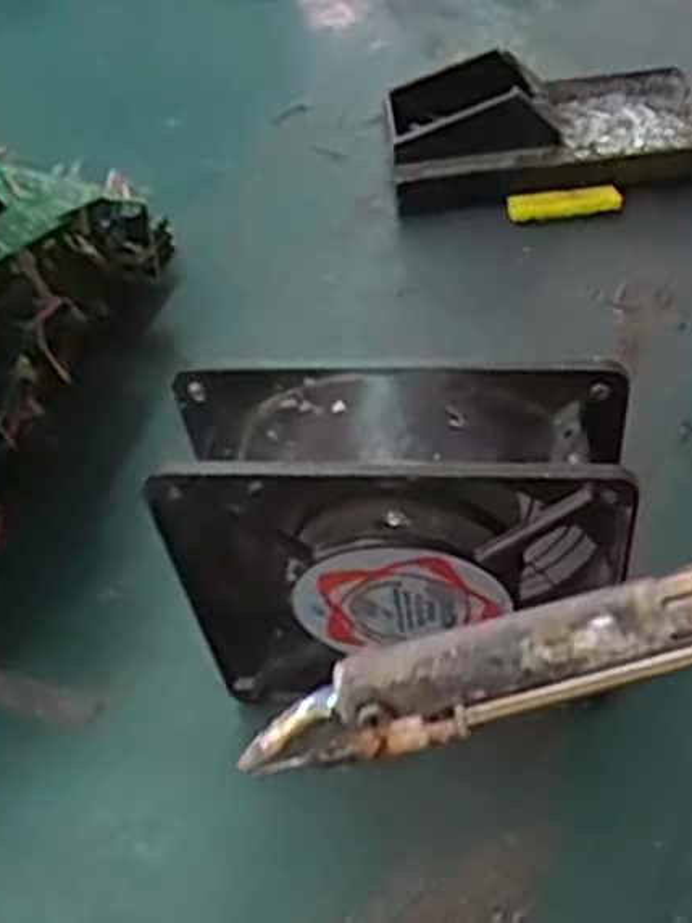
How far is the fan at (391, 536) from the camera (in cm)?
29.4
